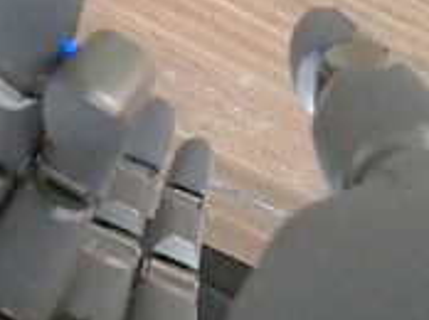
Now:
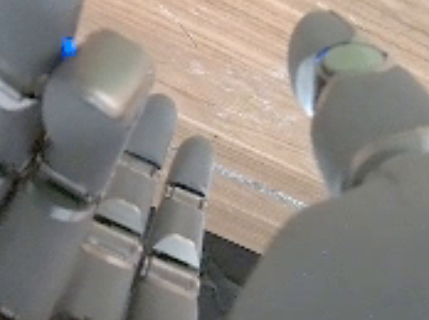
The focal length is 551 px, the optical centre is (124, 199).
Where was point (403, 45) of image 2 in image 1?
hidden
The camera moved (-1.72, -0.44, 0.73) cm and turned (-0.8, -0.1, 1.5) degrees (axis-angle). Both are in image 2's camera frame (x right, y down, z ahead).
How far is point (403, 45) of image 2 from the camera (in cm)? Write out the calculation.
In image 1: hidden, so can't triangulate
Estimated depth ≈ 25.3 cm
